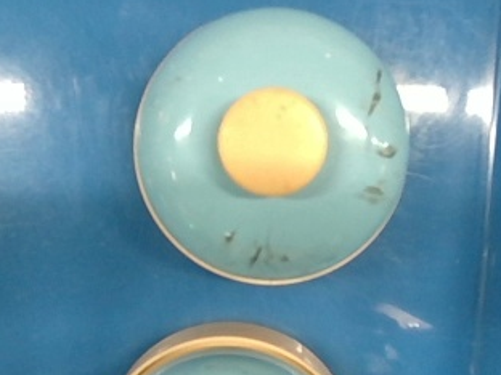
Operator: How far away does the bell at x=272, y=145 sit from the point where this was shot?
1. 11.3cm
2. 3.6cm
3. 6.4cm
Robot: 1
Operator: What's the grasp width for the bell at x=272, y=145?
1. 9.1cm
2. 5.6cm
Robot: 2
